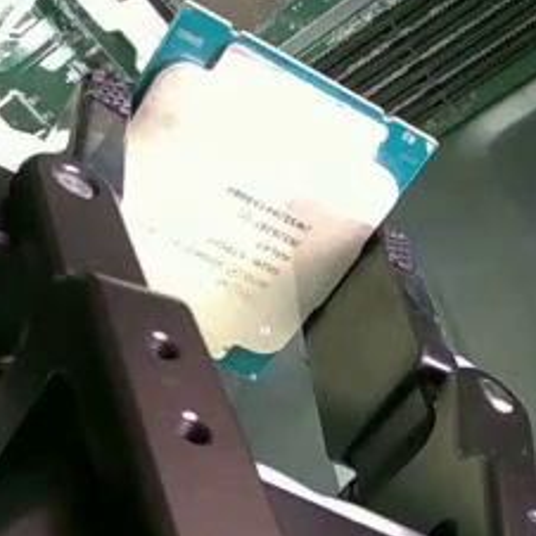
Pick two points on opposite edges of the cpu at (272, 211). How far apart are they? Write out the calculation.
True size ≈ 4.2 cm
Edges: (135, 112), (349, 266)
Size in the image = √((349 − 135)² + (266 − 112)²) = 264 px
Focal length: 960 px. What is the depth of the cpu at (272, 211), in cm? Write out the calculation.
Distance = focal length × true size ÷ size in the image = 960 × 4.2 ÷ 264 = 15.3 cm
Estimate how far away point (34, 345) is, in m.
0.09
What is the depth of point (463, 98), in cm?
29.4
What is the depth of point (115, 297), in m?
0.09
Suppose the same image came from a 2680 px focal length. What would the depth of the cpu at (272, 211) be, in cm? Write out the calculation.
Distance = focal length × true size ÷ size in the image = 2680 × 4.2 ÷ 264 = 42.6 cm
